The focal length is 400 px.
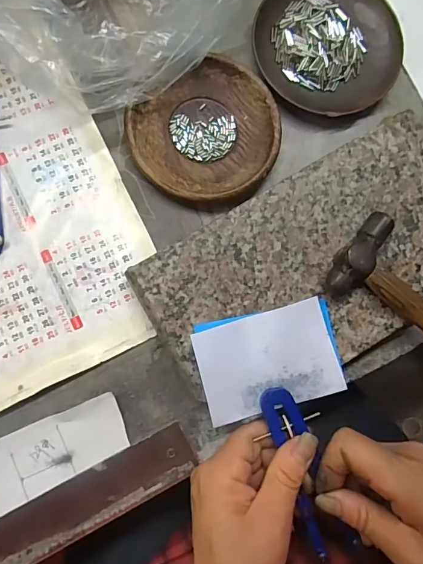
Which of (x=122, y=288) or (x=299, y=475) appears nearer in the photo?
(x=299, y=475)

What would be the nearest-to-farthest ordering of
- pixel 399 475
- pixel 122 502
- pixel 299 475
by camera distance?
pixel 399 475 → pixel 299 475 → pixel 122 502

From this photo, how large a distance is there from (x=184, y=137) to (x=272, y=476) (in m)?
0.243

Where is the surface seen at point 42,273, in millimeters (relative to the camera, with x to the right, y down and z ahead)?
(-123, -6, 290)

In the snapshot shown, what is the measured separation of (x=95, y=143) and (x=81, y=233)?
0.070 metres

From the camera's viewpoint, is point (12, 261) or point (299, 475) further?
point (12, 261)

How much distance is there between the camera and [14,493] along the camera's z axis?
0.276 m

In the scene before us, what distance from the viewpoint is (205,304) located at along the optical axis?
275 millimetres

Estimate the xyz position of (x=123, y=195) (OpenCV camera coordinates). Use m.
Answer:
(-0.066, -0.065, 0.299)

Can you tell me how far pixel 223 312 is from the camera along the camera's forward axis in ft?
0.905

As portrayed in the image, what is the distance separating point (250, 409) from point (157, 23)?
303mm

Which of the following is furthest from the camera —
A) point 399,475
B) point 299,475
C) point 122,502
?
point 122,502

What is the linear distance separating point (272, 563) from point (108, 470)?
121 millimetres

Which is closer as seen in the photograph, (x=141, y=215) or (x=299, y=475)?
(x=299, y=475)

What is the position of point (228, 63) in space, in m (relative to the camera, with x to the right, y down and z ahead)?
(0.013, -0.167, 0.301)

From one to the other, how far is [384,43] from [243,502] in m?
0.350

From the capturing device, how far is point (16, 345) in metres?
0.285

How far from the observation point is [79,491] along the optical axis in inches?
10.99

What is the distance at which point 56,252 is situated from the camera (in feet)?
0.958

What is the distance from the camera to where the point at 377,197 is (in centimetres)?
29.3

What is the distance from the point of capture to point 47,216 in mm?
295

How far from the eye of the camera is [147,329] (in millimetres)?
292

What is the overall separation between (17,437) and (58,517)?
2.38 inches
